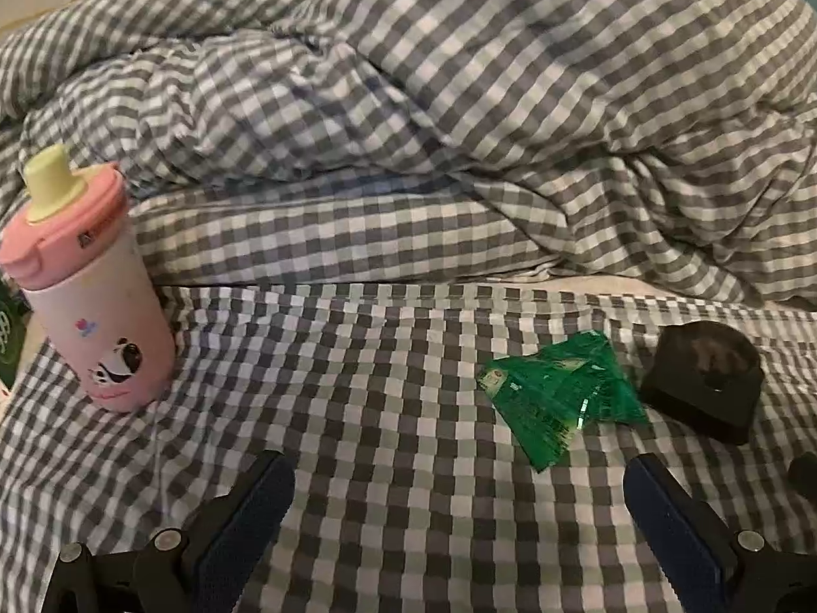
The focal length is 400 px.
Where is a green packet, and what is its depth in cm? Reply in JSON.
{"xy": [572, 384], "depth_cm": 18.6}
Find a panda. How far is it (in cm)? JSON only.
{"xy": [115, 366], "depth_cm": 16.9}
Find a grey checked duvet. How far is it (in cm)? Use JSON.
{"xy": [558, 89], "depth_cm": 19.7}
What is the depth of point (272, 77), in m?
0.17
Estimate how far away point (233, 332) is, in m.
0.23
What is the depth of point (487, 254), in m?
0.27
